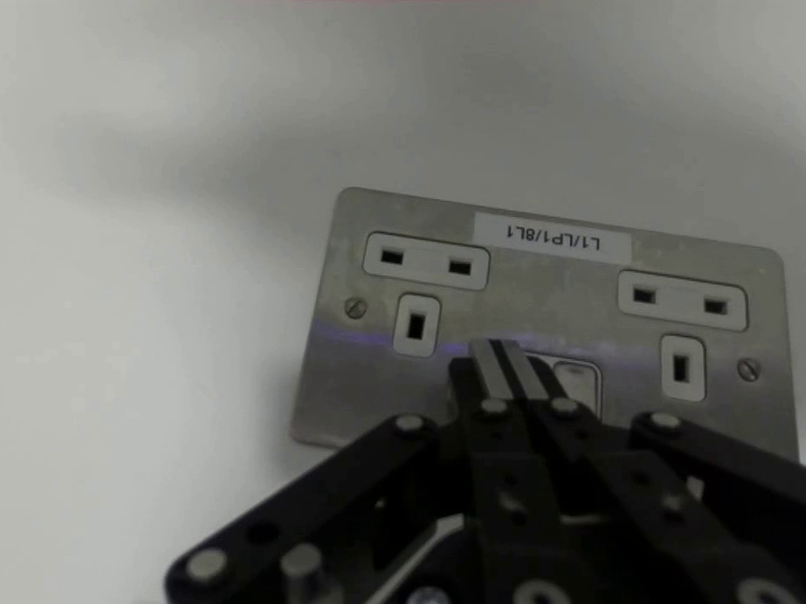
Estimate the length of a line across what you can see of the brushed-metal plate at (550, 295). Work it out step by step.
Real size ≈ 14.8 cm
Opposite edges: (312, 316), (789, 331)
Apparent size = √((789 - 312)² + (331 - 316)²) = 477 px
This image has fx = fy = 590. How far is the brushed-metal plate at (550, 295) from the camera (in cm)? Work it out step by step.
Distance = focal length × real size / apparent size = 590 × 14.8 / 477 = 18.3 cm
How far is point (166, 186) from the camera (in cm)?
20.1
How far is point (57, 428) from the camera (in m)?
0.172
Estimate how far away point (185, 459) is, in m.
0.169
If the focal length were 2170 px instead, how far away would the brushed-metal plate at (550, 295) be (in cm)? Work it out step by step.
Distance = focal length × real size / apparent size = 2170 × 14.8 / 477 = 67.3 cm
